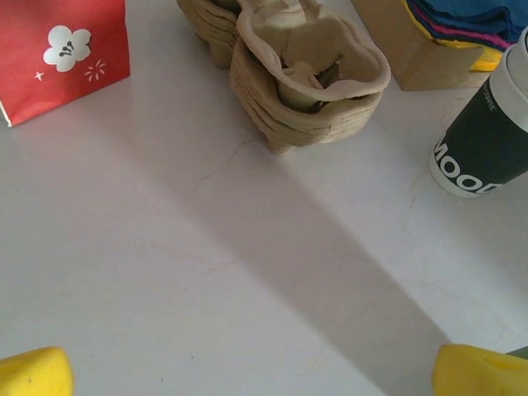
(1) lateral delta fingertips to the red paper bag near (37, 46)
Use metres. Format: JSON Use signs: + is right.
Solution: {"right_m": -0.141}
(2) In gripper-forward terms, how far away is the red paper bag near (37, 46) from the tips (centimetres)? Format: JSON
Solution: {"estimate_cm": 20.9}
